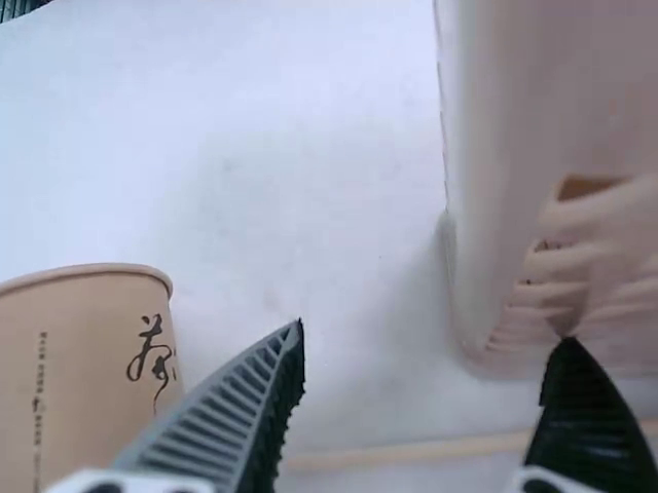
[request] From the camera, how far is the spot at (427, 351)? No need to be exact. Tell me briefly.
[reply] About 171 mm from the camera.
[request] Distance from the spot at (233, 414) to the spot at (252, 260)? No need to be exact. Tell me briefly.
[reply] ~116 mm
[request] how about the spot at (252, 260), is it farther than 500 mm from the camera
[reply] no
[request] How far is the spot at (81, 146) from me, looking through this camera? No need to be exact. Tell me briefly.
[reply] 255 mm from the camera.
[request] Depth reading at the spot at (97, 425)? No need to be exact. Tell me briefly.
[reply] 129 mm from the camera.
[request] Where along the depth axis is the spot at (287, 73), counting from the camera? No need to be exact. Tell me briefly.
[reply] Close to 240 mm.
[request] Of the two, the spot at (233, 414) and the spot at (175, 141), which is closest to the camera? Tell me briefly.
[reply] Closer: the spot at (233, 414)
